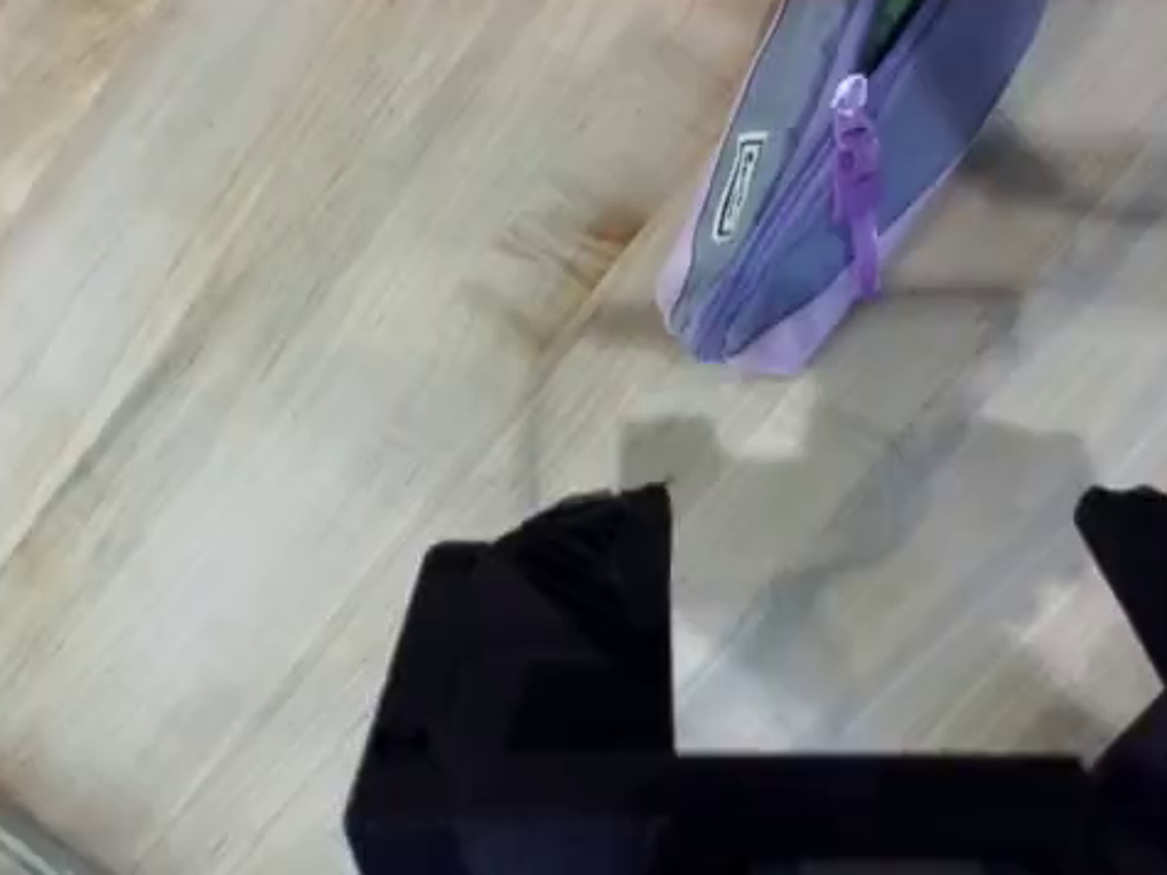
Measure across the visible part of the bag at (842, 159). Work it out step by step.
Physical span ~ 7.6 cm
Edges: (737, 99), (925, 206)
Span in the image = sqrt((925 - 737)**2 + (206 - 99)**2) = 216 px
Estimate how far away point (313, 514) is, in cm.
40.2
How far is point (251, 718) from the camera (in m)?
0.413
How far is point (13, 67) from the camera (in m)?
0.401
